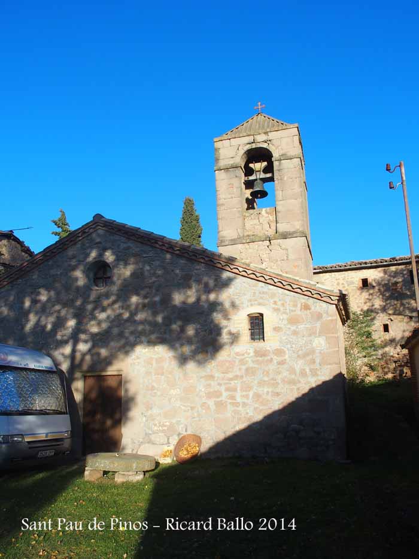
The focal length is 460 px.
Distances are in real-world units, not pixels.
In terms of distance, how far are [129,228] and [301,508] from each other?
8.75 m

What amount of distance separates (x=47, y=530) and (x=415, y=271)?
18.6 metres

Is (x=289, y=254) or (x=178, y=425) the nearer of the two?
(x=178, y=425)

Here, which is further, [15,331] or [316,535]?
[15,331]

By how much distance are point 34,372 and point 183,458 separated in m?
4.07

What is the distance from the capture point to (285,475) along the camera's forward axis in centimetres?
916

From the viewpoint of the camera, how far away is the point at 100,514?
7.18 m

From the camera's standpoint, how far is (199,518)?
6.86 meters

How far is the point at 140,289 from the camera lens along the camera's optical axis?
12859 millimetres

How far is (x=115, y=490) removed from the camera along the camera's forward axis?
848 cm

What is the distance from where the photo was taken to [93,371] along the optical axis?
41.6 feet

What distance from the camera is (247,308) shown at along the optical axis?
11.8 m

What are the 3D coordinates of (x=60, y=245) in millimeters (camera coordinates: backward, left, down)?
(-13812, 4441, -997)

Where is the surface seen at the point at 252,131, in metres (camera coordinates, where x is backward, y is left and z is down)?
(-16.48, -1.52, -5.25)

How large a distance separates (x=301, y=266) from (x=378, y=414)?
5435 mm

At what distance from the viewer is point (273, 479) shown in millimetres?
8898

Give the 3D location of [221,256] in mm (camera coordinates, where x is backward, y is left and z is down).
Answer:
(-12172, -322, -596)

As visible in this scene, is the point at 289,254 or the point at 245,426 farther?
the point at 289,254

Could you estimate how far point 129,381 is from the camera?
12.3 meters

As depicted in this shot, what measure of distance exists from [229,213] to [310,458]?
8.53m

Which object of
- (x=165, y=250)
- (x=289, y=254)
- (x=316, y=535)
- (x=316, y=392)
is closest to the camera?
(x=316, y=535)

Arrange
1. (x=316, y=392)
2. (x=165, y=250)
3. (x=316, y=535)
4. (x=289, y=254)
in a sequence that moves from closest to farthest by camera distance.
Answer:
1. (x=316, y=535)
2. (x=316, y=392)
3. (x=165, y=250)
4. (x=289, y=254)

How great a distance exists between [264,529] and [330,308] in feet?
19.6
